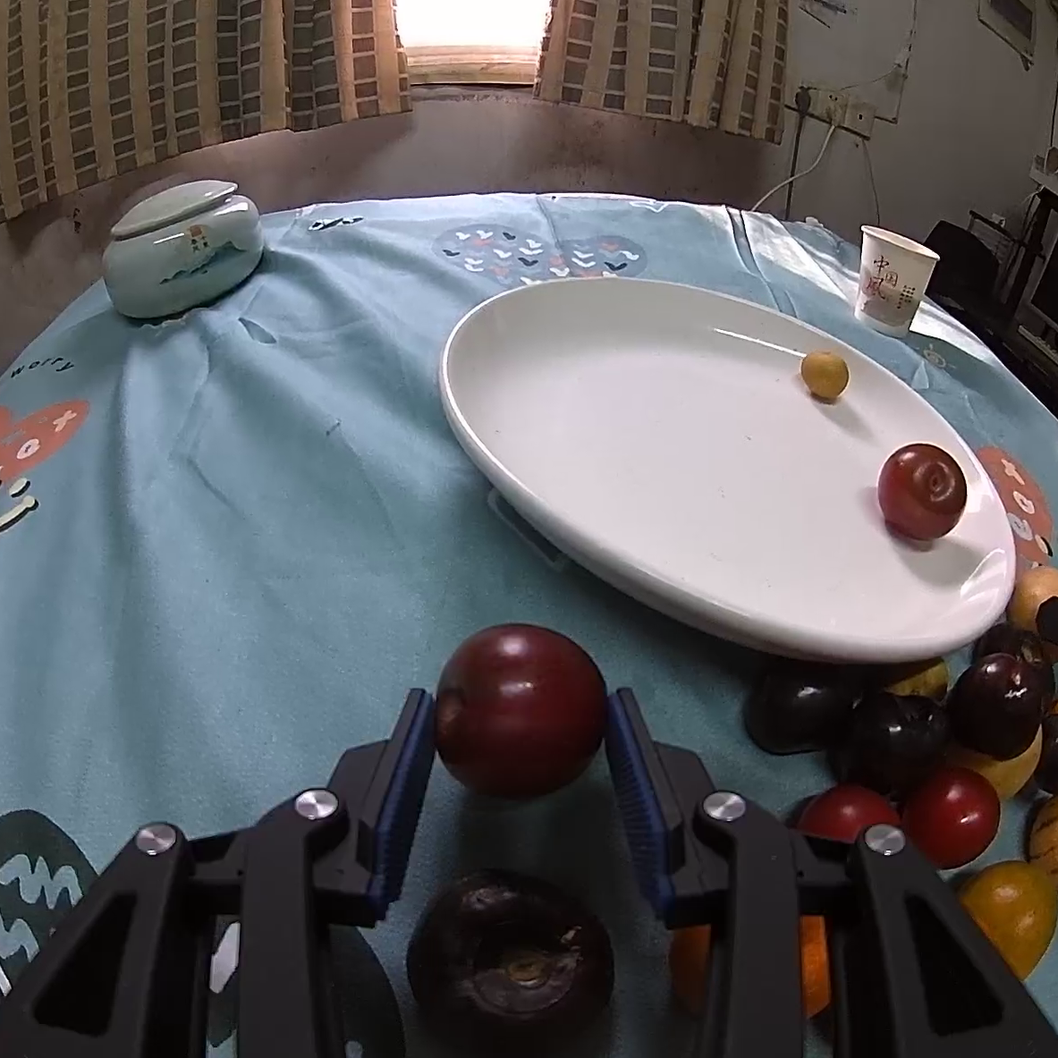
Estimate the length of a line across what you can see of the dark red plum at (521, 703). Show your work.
Physical span: about 3.8 cm
Endpoints: (506, 797), (535, 625)
Apparent span = sqrt((535 - 506)^2 + (797 - 625)^2) = 174 px
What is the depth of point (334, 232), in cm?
39.2
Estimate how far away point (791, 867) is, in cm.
6.1
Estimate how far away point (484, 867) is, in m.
0.122
